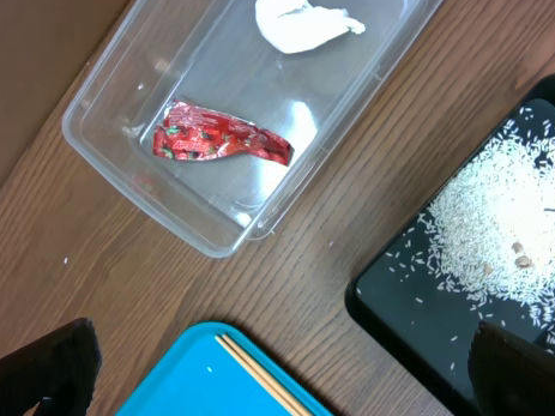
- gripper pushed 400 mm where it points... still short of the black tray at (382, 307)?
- no
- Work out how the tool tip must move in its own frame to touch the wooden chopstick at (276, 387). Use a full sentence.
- The fingertips will meet the wooden chopstick at (276, 387) after a gripper-frame move of 0.3 in left, 10.1 in down and 7.8 in forward.
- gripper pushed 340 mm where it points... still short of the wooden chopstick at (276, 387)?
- no
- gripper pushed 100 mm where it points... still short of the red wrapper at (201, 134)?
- yes
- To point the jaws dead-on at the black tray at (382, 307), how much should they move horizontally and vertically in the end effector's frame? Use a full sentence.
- The in-plane displacement from the gripper axis to the black tray at (382, 307) amounts to 3.7 in right and 6.9 in down.
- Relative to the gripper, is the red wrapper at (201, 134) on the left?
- yes
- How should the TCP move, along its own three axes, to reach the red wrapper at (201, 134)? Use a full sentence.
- The fingertips will meet the red wrapper at (201, 134) after a gripper-frame move of 3.1 in left, 1.1 in down and 11.6 in forward.
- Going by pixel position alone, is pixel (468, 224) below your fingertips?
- No.
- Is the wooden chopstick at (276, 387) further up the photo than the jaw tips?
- No.
